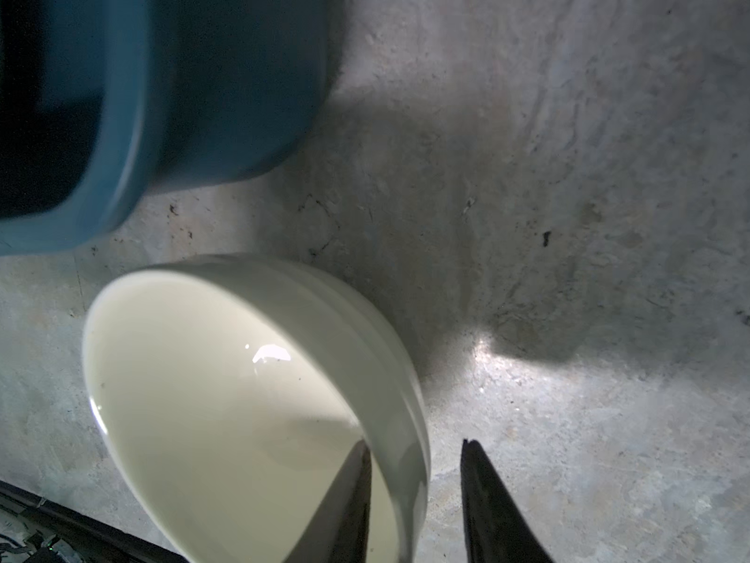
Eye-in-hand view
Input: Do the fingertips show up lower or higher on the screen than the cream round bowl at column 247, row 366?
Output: Lower.
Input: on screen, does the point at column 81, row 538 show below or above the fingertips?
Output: Below.
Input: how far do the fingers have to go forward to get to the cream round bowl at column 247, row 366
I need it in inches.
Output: 1.8 inches.
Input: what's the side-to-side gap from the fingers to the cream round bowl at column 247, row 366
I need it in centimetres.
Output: 7.2 centimetres left.
